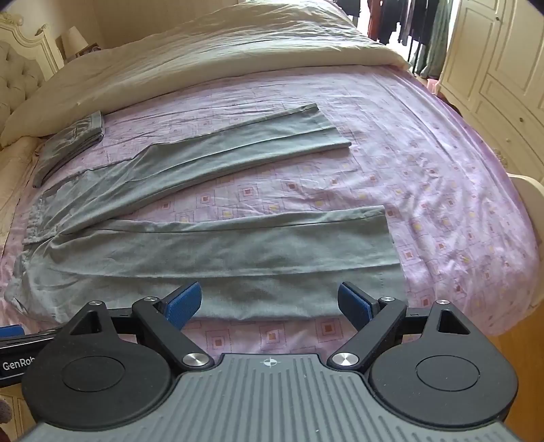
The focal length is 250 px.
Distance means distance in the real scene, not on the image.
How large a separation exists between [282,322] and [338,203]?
22.1 cm

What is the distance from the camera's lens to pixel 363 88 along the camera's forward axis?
2.182ft

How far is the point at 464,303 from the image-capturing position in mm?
307

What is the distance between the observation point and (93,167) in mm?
549

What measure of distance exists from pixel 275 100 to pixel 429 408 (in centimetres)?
71.4

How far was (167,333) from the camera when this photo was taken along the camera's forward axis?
0.069m

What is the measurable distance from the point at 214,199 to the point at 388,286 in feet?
1.076

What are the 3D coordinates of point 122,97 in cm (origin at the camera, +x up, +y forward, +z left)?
(45.4, 70.0, 52.1)

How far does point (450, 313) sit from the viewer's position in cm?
7.2

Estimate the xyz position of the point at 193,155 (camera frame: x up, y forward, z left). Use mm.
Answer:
(153, 520, 166)

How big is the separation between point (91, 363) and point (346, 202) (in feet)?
1.398

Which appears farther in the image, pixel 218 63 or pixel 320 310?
pixel 218 63

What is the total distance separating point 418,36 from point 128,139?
2.462m

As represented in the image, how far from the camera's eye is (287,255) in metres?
0.377

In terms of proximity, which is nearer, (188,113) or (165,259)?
(165,259)

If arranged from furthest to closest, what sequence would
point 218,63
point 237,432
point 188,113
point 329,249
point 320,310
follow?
point 218,63 > point 188,113 > point 329,249 > point 320,310 > point 237,432

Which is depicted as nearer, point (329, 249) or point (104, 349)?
point (104, 349)

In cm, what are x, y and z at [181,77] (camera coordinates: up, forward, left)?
(50.3, 71.1, 29.8)

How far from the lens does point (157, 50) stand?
35.33 inches

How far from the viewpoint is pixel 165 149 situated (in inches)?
20.77

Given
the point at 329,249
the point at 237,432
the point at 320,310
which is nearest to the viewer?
the point at 237,432

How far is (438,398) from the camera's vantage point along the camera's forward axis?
0.036 metres

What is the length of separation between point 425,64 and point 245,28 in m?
2.117
